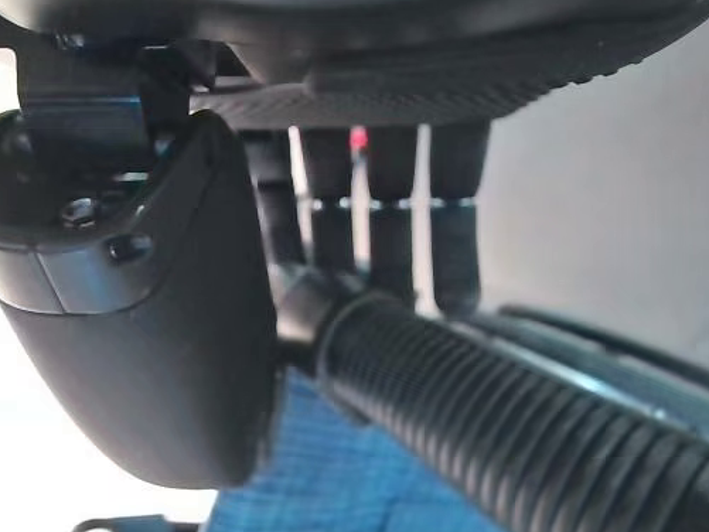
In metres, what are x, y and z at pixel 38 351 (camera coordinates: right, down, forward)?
(-0.046, 0.012, 0.060)

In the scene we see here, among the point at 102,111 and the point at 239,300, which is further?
the point at 239,300

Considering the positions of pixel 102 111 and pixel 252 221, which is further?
pixel 252 221

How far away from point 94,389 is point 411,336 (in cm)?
5.1

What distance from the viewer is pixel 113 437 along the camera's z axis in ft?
0.24

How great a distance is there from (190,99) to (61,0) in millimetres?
19

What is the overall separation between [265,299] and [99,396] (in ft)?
0.10

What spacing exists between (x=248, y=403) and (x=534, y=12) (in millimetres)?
74

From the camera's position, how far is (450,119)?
0.07m

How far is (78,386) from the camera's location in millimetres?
65

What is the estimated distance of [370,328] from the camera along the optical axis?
0.08m

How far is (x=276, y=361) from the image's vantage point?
8.6 cm

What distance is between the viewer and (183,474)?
7.7 cm

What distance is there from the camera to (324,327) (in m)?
0.08

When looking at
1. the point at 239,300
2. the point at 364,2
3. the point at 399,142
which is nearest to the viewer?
the point at 364,2

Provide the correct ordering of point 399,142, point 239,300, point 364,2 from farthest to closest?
point 399,142 > point 239,300 > point 364,2

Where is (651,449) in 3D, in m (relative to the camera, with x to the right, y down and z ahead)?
(0.032, 0.020, 0.048)

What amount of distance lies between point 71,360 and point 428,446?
54mm

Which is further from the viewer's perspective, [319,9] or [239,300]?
[239,300]

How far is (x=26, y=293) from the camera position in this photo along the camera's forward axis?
0.175 ft

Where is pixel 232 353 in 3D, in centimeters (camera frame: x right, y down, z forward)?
(-2.1, 1.5, 7.2)

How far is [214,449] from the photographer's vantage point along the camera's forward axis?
76 mm
